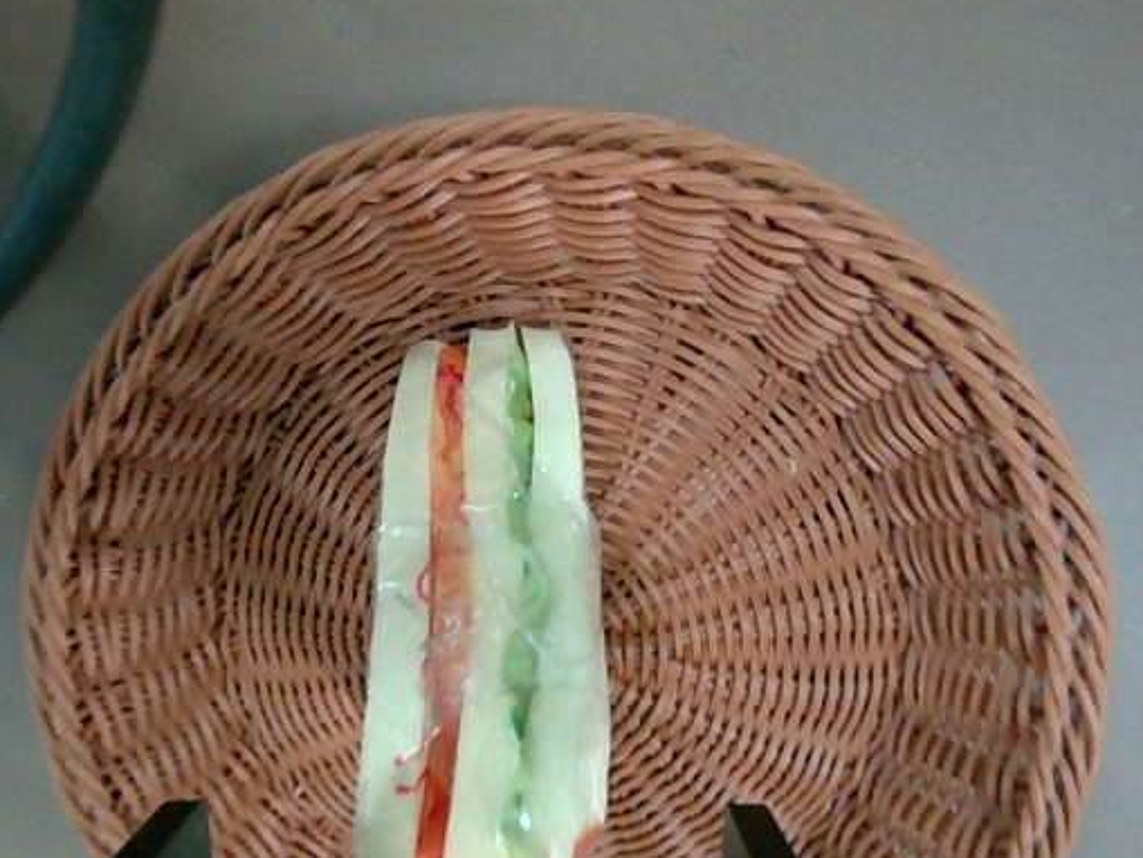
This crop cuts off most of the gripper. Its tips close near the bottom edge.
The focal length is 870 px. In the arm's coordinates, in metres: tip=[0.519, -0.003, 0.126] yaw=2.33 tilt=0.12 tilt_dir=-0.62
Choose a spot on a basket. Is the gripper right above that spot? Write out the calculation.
Basket: at (858, 594)
Spot straight below the gripper: (474, 812)
Error right in the picture ≈ 0.096 m
Error up in the picture ≈ 0.016 m
Picture right, in the arm's axes = (cos(yaw), sin(yaw)) = (cos(2.33), sin(2.33)) = (-0.688, 0.725)
Picture up, in the arm's axes = (-sin(yaw), cos(yaw)) = (-0.725, -0.688)
Move = error right × picture right + error up × picture up = 0.096 × (-0.688, 0.725) + 0.016 × (-0.725, -0.688) = (-0.078, 0.059) m
Goal = tip + move = (0.519, -0.003) + (-0.078, 0.059) = (0.441, 0.056) m
Distance to move = √((-0.078)² + 0.059²) = 0.098 m
Lined up (within 0.02 m)? 0.098 ≥ 0.02, so no
